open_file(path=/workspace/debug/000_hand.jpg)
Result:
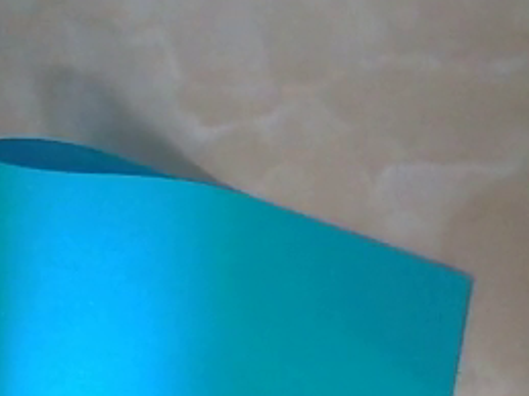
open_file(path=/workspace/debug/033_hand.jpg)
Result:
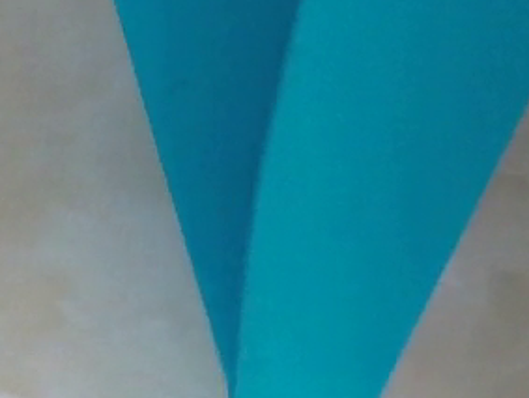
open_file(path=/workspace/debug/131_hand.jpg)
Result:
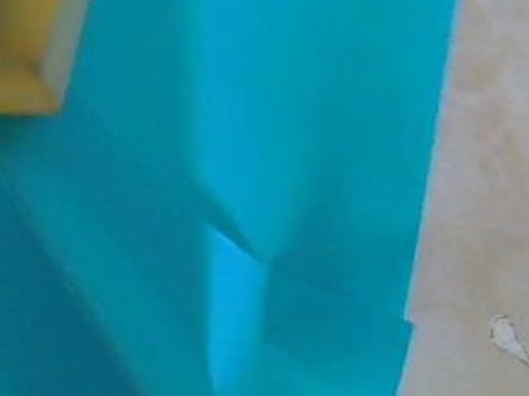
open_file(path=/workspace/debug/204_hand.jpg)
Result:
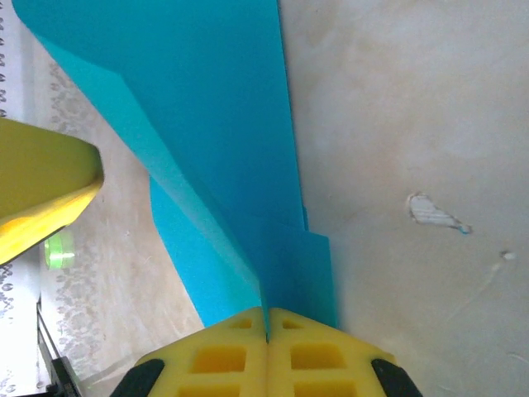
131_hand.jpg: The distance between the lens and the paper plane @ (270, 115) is 13.0 cm.
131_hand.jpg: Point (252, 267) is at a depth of 12.2 cm.
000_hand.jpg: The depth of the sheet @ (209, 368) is 13.9 cm.
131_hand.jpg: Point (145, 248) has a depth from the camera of 11.9 cm.
